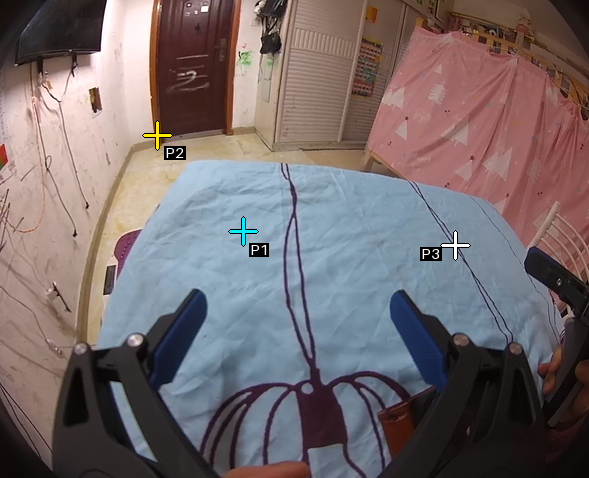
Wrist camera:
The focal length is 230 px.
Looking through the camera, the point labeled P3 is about 24.0 centimeters away.
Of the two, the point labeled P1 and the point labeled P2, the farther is the point labeled P2.
